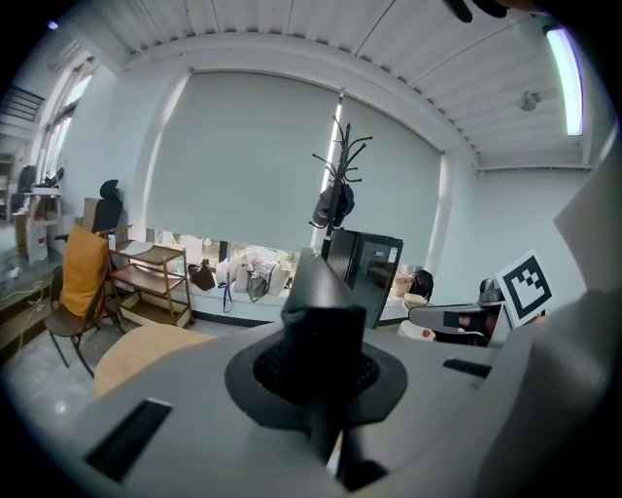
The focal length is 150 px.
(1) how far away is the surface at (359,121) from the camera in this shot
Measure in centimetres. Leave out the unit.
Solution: 130.8
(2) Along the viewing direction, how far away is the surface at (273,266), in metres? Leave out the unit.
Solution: 1.242
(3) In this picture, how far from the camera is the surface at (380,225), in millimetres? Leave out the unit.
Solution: 1570
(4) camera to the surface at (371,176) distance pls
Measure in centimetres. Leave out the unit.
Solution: 144.5
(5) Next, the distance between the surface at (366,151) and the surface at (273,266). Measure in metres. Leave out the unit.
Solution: 1.536
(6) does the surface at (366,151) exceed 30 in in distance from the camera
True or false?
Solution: True.
